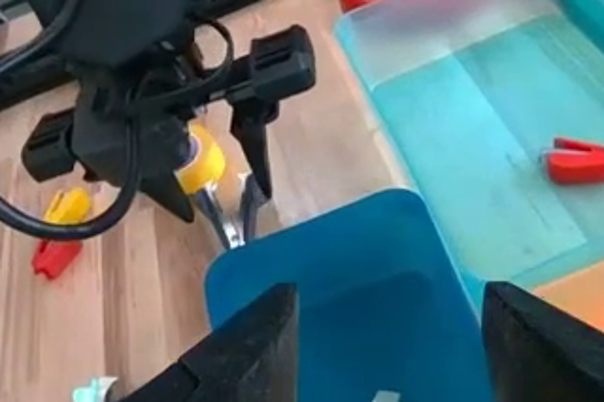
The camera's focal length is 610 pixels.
Say whether the red staple remover at (580, 161) is less than 10 cm from the pincer tips. -> Nope
